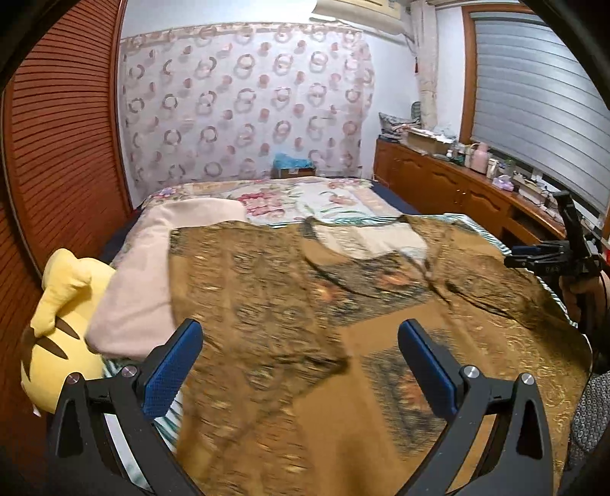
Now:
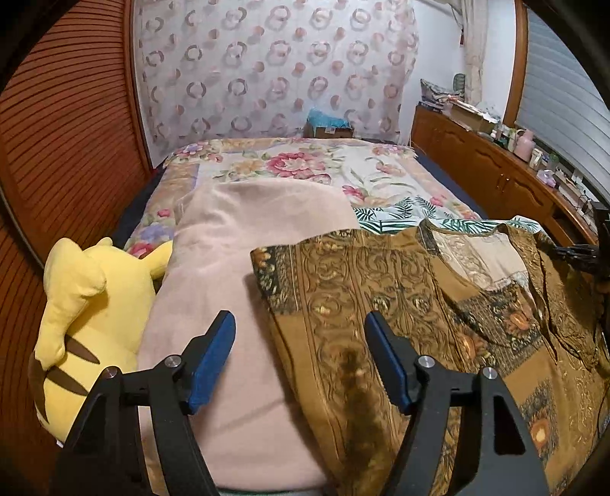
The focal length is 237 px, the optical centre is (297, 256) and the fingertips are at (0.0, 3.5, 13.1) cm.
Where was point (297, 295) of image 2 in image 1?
[186, 249]
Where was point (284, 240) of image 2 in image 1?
[188, 226]
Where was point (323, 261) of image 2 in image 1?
[206, 234]
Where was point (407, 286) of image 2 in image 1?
[269, 252]
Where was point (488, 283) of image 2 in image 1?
[364, 255]
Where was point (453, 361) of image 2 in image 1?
[304, 300]
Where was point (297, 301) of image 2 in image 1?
[185, 251]
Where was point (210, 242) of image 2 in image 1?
[153, 234]
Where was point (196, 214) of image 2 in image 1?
[149, 221]
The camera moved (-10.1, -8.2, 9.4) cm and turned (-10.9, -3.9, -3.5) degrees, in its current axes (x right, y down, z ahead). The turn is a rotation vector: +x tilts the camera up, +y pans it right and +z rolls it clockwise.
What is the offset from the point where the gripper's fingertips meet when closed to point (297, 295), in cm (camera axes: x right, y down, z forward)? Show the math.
Match in image 1: (186, 249)
Lens distortion: small
Corrected for the turn = (186, 249) rotated by (10.9, 3.9, 3.5) degrees = (204, 198)
Shift in y = 198 − 295 = -97 px
Pixels from centre = 198 − 256 = -58 px
Depth = (focal length × move down − pixels from centre × move ahead) / shift = (237 × (-8.2) − (-58) × 9.4) / (-97) = (-1943.4 − (-545.2)) / (-97) = -1398.2 / (-97) = 14.4 cm
Right of the camera = (x − centre x) × depth / focal length = (297 − 297) × 14.4 / 237 = 0.0 cm
Down from the camera = (y − centre y) × depth / focal length = (295 − 256) × 14.4 / 237 = 2.4 cm
Offset = (right, down, depth) − fingertips = (0.0, 2.4, 14.4) − (0.0, 3.5, 13.1) = (0.0, -1.1, 1.3) cm
Between the fingers? no
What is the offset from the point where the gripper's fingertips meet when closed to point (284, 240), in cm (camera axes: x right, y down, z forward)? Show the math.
Match in image 1: (188, 226)
Lens distortion: too large to triangulate
Estimated depth ≈ 18.6 cm
Right of the camera = (x − centre x) × depth / focal length = (284 − 297) × 18.6 / 237 = -1.0 cm
Down from the camera = (y − centre y) × depth / focal length = (240 − 256) × 18.6 / 237 = -1.3 cm
Offset = (right, down, depth) − fingertips = (-1.0, -1.3, 18.6) − (0.0, 3.5, 13.1) = (-1.0, -4.8, 5.5) cm
Between the fingers? no
